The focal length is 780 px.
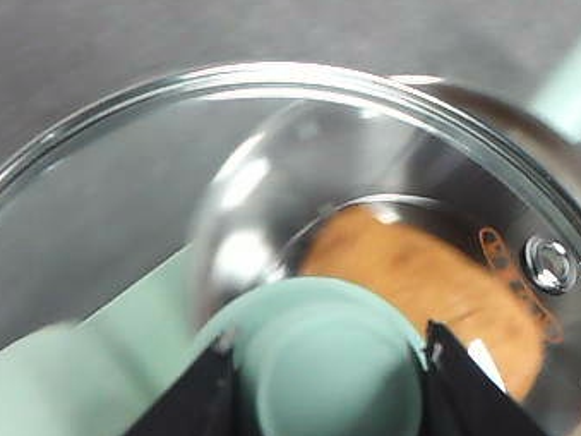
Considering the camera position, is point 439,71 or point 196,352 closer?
point 196,352

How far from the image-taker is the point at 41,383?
0.30 metres

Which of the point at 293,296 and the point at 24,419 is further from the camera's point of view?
the point at 24,419

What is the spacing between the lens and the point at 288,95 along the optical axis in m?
0.18

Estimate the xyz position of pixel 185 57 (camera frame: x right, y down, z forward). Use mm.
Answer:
(-63, -97, 468)

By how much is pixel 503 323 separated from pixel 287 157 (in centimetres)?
9.3

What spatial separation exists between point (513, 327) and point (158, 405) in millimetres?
189

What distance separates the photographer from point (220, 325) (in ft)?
0.41

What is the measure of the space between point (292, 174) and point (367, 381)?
0.16 metres

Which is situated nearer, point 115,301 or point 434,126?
point 434,126

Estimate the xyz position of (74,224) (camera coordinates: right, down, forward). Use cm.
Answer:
(-11.5, 0.3, 42.2)

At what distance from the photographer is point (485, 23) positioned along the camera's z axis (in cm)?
48.4

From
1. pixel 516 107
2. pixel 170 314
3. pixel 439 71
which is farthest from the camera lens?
pixel 439 71

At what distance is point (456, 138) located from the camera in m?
0.18

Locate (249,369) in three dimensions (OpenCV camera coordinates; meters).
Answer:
(-0.006, 0.021, 0.111)

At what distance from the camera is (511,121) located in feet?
0.92

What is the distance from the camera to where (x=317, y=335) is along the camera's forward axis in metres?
0.11

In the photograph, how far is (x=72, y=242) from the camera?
1.368 feet

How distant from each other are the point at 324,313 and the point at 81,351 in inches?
8.55

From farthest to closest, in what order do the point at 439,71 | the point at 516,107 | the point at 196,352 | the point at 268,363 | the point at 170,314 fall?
the point at 439,71, the point at 170,314, the point at 516,107, the point at 196,352, the point at 268,363

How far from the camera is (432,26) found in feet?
1.58
